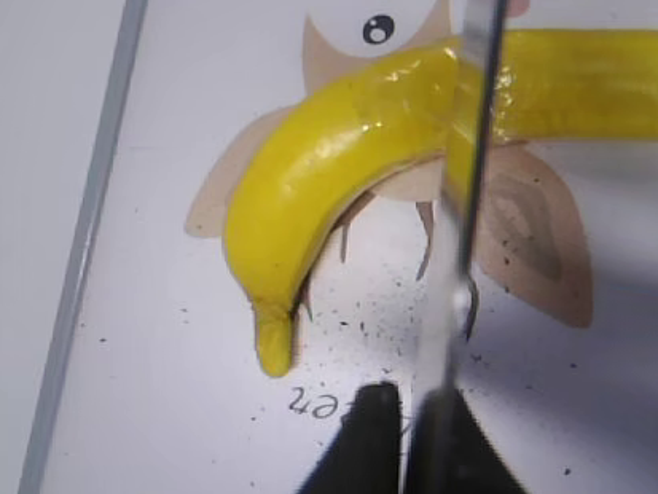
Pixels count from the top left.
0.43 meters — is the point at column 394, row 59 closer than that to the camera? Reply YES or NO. YES
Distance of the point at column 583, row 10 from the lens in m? 0.247 meters
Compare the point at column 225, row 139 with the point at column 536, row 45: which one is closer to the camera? The point at column 536, row 45
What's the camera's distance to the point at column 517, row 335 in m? 0.250 meters
